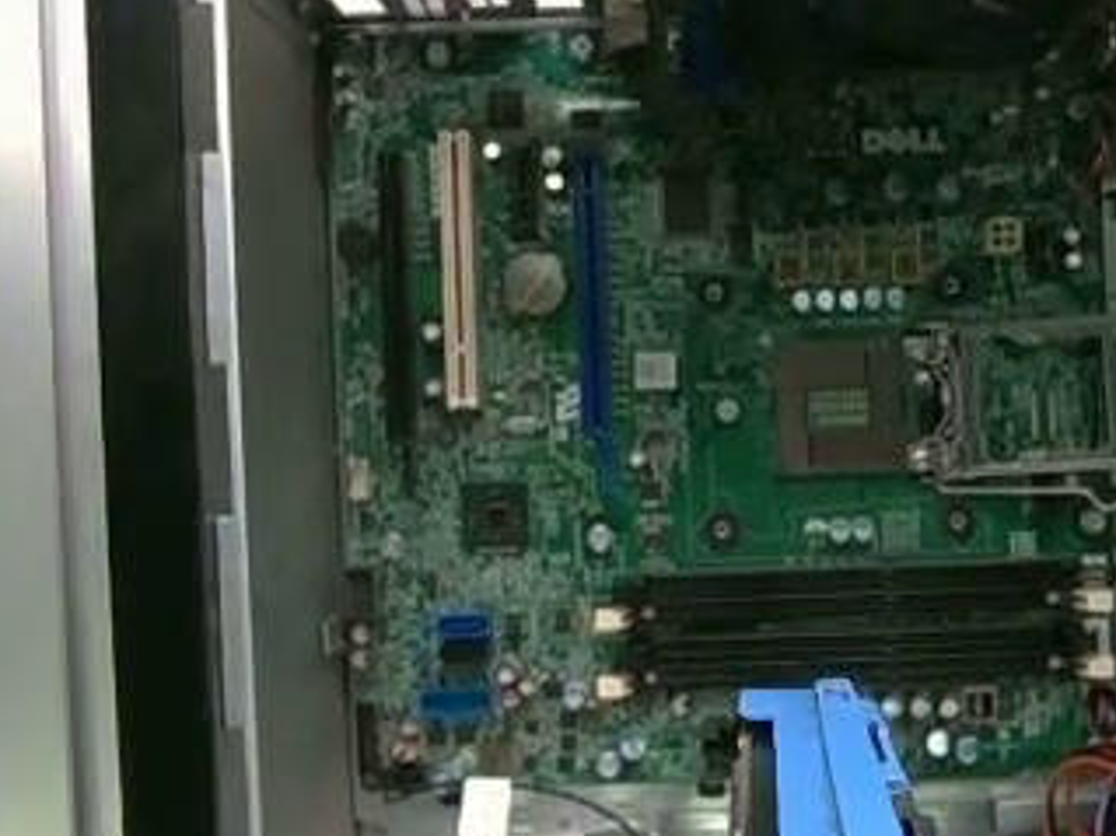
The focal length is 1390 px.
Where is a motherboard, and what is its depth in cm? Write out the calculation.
Pixel: (739, 390)
Edges: (731, 96), (731, 715)
Size in pixels = 715 - 96 = 619 px
Physical size: about 19.7 cm
Distance from the camera = focal length * physical size / size in pixels = 1390 * 19.7 / 619 = 44.2 cm
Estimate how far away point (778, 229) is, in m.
0.440
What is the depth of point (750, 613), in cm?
43.9
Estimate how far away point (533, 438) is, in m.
0.440
